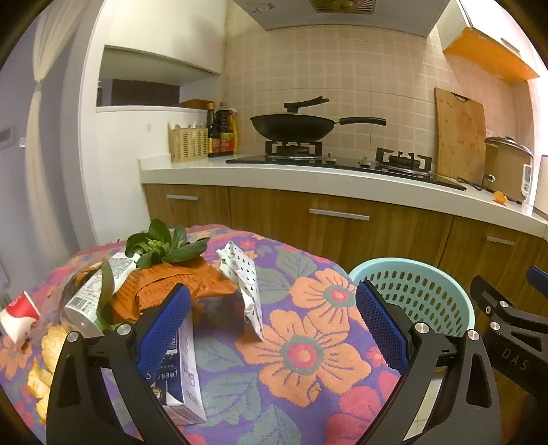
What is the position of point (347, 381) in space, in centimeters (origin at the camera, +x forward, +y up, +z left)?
(13.5, -13.2, -6.2)

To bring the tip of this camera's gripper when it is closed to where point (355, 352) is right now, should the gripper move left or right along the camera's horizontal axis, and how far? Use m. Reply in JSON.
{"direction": "right", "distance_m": 0.077}

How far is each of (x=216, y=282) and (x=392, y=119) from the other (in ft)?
3.403

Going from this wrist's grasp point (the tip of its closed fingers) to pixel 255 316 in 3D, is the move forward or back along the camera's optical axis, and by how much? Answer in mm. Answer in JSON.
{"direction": "forward", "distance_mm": 45}

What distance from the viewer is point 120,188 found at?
591 millimetres

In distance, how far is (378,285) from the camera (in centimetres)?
42.5

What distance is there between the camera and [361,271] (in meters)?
0.387

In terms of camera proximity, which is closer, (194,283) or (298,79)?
(194,283)

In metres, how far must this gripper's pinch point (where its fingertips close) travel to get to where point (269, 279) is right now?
0.149

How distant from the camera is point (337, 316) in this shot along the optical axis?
21.0cm

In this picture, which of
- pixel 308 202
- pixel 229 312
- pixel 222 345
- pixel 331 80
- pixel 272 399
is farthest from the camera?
pixel 331 80

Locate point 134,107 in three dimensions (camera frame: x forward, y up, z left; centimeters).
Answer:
(55.3, 43.6, 51.3)

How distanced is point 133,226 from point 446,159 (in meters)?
1.371

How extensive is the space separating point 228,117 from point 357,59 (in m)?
0.732

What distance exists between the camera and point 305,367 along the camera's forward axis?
15.4cm

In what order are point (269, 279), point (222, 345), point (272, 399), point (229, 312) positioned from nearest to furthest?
point (272, 399) → point (222, 345) → point (229, 312) → point (269, 279)

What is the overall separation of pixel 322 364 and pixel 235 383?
0.078 meters

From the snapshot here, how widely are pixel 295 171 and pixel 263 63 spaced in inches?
34.41

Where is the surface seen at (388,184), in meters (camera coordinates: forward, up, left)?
(0.403, 0.091, -0.248)

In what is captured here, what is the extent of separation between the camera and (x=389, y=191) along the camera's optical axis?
408 millimetres

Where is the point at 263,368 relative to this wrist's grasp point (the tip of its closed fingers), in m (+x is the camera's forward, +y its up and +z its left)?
(0.025, -0.090, 0.010)

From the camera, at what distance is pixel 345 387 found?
130 mm

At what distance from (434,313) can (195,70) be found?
138.9 cm

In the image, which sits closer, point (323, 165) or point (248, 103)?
point (323, 165)

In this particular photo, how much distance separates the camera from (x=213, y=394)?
0.418ft

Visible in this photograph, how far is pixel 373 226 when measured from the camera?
464mm
